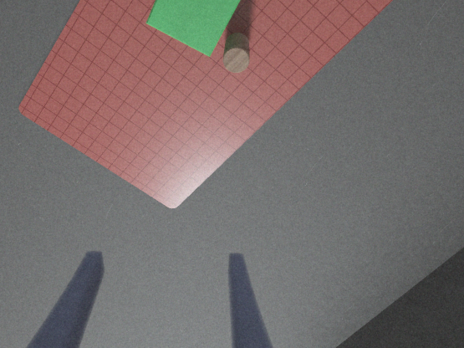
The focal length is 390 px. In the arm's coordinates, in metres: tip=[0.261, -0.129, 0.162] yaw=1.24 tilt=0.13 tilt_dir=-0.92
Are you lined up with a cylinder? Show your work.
Cylinder: at (237, 53)
Spot straight below the gripper: (218, 19)
Error right in the image ≈ 0.014 m
Error up in the image ≈ -0.029 m
Image right, in the arm's axes = (cos(yaw), sin(yaw)) = (cos(1.24), sin(1.24)) = (0.325, 0.946)
Image up, in the arm's axes = (-sin(yaw), cos(yaw)) = (-0.946, 0.325)
Move = error right × image right + error up × image up = 0.014 × (0.325, 0.946) + (-0.029) × (-0.946, 0.325) = (0.032, 0.004) m
Target = tip + move = (0.261, -0.129) + (0.032, 0.004) = (0.293, -0.125) m
Distance to move = √(0.032² + 0.004²) = 0.032 m
Lined up (within 0.02 m)? 0.032 ≥ 0.02, so no
